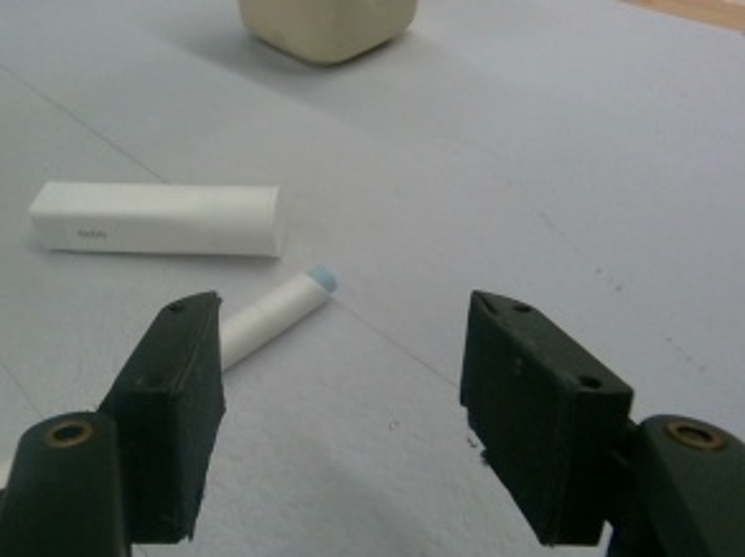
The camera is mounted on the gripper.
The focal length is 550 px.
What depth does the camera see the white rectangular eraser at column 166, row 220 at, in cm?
18.9
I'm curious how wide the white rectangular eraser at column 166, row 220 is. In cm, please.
2.4
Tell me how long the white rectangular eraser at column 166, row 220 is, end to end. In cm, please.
8.8
